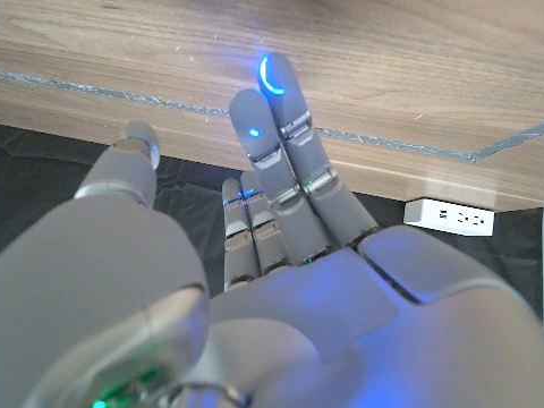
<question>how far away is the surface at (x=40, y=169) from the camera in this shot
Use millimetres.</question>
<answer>573 mm.</answer>
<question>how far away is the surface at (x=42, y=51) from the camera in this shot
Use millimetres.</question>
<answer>254 mm.</answer>
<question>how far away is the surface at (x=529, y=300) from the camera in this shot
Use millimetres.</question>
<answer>474 mm.</answer>
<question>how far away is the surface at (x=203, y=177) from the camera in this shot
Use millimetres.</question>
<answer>560 mm.</answer>
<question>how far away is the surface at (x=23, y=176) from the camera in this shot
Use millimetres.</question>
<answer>572 mm.</answer>
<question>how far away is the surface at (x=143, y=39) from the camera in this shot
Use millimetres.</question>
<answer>206 mm.</answer>
